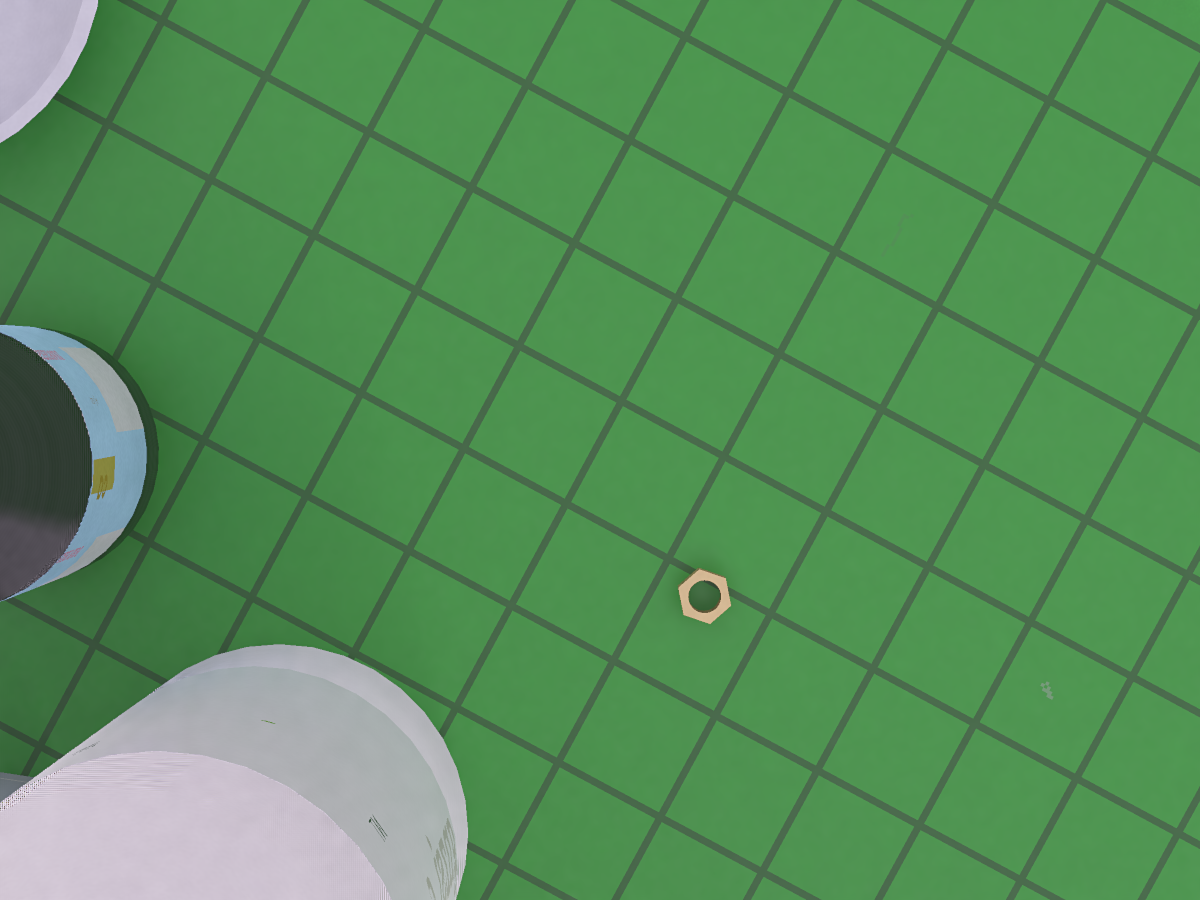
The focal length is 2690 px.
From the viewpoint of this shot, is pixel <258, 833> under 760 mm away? yep
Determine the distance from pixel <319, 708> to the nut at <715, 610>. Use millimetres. roughly 100 mm
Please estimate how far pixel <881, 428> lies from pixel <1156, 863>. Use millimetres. roughly 104 mm
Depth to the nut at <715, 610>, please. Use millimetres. roughly 535 mm
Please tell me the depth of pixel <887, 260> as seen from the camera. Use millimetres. roughly 538 mm
